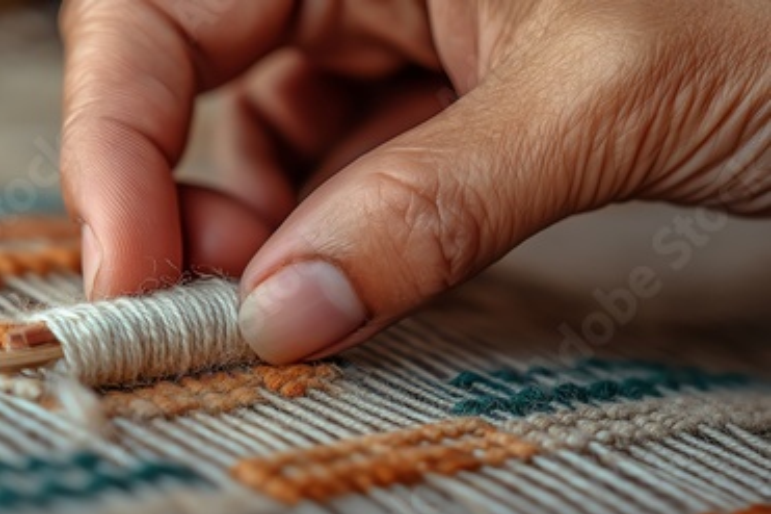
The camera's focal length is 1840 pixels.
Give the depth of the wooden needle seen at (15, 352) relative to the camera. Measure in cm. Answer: I'd say 27 cm.
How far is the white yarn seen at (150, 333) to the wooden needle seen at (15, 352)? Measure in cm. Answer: About 2 cm apart.
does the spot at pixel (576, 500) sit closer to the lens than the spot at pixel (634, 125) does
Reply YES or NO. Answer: YES.
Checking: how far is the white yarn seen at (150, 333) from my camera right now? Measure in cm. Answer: That's 28 cm.
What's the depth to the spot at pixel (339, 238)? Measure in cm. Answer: Close to 29 cm.
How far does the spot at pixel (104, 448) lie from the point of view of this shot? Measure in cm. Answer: I'd estimate 25 cm.
